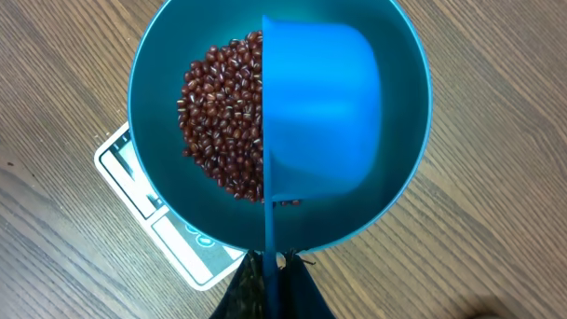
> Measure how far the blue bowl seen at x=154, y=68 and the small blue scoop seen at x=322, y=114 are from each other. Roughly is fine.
106 mm
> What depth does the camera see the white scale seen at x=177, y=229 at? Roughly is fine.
255 mm
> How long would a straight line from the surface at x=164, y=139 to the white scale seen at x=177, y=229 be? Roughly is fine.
96 mm
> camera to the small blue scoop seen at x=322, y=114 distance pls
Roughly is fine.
179 mm
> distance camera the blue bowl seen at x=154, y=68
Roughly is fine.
182 mm
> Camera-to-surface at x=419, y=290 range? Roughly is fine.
268 mm
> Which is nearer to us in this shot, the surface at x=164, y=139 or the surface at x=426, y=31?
the surface at x=164, y=139
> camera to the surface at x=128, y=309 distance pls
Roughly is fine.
274 mm
